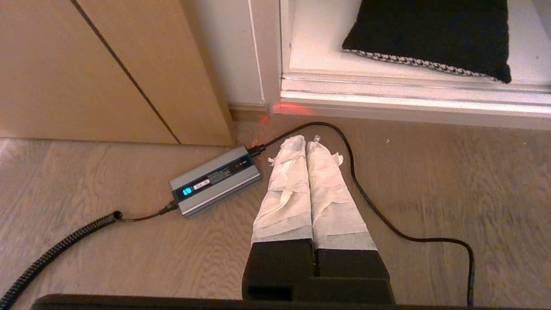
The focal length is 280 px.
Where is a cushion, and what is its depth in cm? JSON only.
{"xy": [444, 35], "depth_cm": 78.6}
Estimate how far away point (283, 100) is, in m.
0.835
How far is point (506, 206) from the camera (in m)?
0.737
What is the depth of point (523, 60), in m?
0.841
